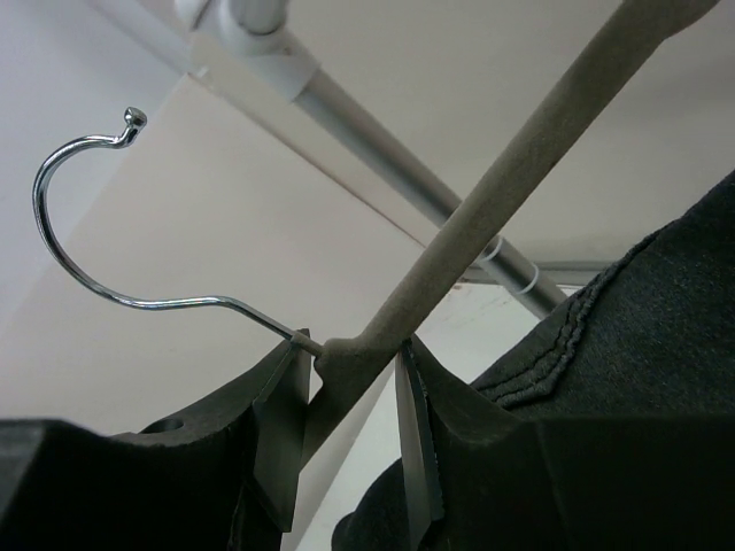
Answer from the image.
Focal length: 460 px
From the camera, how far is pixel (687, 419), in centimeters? ~3.4 cm
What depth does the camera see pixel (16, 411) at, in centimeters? ~62.6 cm
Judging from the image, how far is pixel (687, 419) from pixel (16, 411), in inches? ~31.7 in
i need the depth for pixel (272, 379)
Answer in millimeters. ~101 mm
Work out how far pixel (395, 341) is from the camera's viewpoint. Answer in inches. ~5.0 in
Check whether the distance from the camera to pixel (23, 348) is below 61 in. Yep
